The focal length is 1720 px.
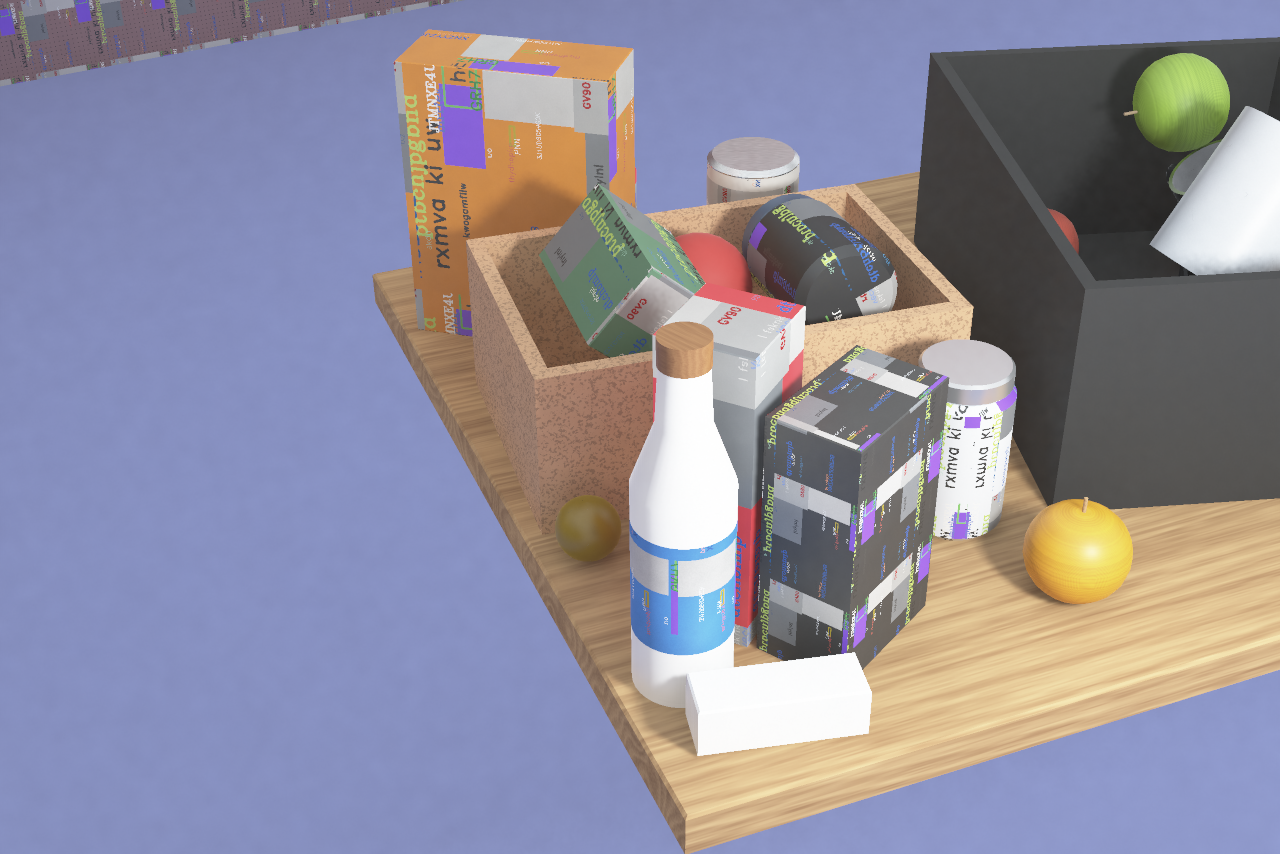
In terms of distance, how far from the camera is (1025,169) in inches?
56.79

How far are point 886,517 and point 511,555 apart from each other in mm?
1607

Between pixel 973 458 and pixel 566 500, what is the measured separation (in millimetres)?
263

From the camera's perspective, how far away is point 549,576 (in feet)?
3.60

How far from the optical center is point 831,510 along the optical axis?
0.94 metres

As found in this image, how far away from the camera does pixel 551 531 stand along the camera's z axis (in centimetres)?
113.3

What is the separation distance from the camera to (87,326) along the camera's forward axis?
3117 mm

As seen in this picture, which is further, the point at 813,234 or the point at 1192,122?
the point at 1192,122

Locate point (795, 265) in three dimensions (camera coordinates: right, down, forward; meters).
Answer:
(0.104, -0.108, 1.151)

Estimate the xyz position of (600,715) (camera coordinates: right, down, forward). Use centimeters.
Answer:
(-5.2, 37.7, 224.7)

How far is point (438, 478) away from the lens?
2.70 metres

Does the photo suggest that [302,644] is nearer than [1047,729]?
No

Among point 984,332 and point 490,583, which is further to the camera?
point 490,583

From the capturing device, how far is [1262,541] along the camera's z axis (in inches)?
44.09

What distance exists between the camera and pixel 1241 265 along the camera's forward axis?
1175 millimetres

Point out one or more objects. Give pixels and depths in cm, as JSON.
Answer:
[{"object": "jar", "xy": [973, 435], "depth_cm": 107.1}, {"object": "box", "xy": [503, 148], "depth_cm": 125.2}]

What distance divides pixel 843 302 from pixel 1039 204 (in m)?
0.15

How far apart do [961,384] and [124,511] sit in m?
1.87
